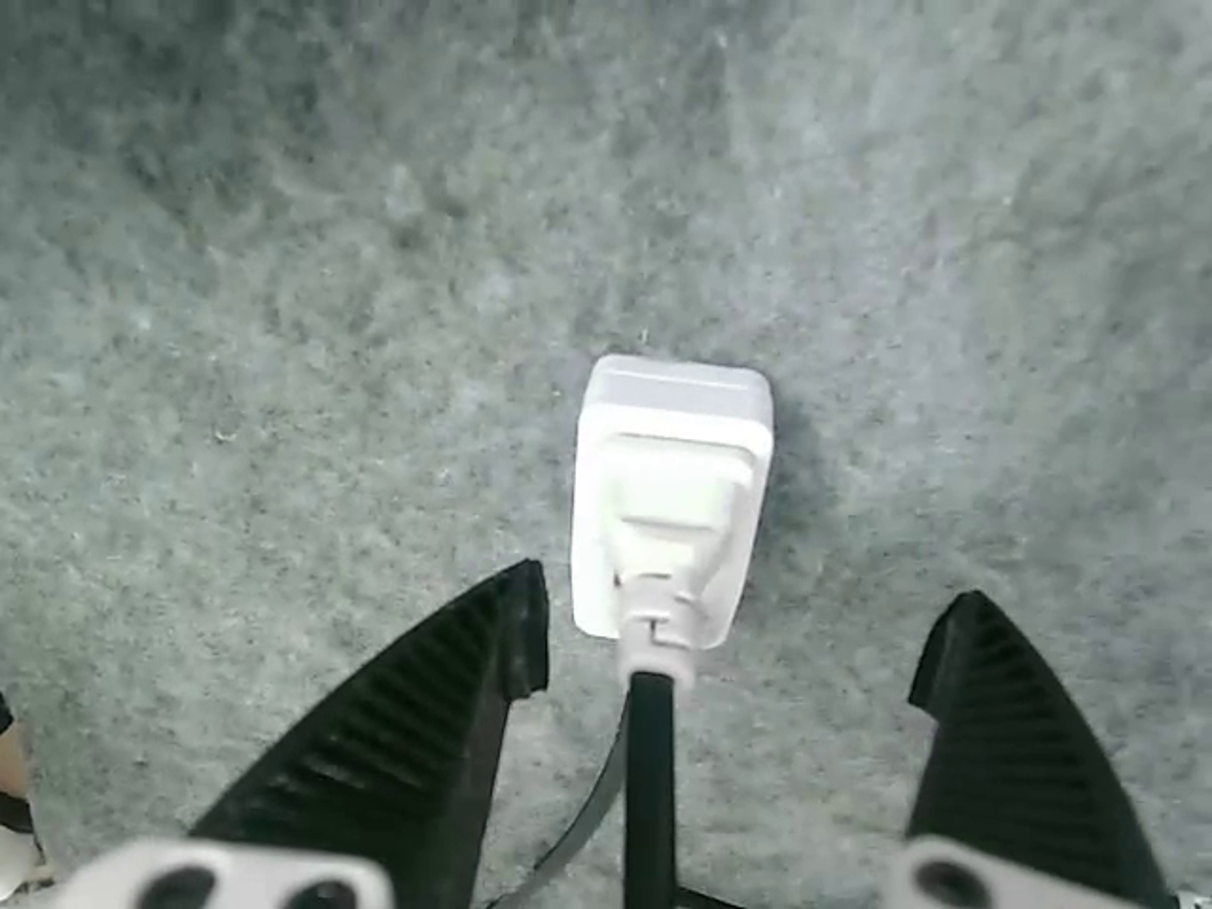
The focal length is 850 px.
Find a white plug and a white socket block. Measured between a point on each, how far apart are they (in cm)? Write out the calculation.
White plug: pixel (675, 436), depth ≈ 13.0 cm
White socket block: pixel (641, 402), depth ≈ 13.1 cm
Gap across the image ≈ 0.7 cm
Depth gap = 13.1 − 13.0 = 0.1 cm
Distance = √(gap across the image² + depth gap²) = √(0.7² + 0.1²) = 0.7 cm
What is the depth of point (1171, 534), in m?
0.151
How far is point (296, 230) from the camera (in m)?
0.142
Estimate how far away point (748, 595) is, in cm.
16.9
